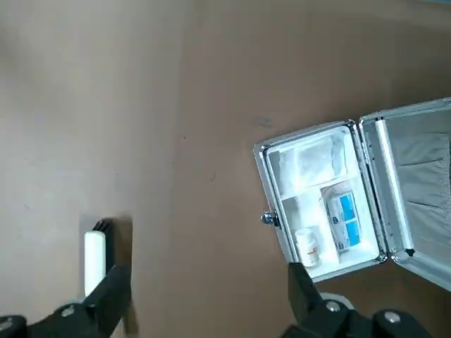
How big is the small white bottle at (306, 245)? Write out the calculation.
Physical size ≈ 6.5 cm
Edges: (303, 229), (312, 266)
Size in the image = √((312 − 303)² + (266 − 229)²) = 38 px
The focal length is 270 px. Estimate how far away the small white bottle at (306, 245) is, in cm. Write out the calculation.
Distance from the camera = focal length × physical size ÷ size in the image = 270 × 6.5 ÷ 38 = 46.2 cm
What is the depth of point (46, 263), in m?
0.569
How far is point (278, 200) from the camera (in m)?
0.444
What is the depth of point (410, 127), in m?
0.373
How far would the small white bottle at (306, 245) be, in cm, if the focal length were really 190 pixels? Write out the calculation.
Distance from the camera = focal length × physical size ÷ size in the image = 190 × 6.5 ÷ 38 = 32.5 cm
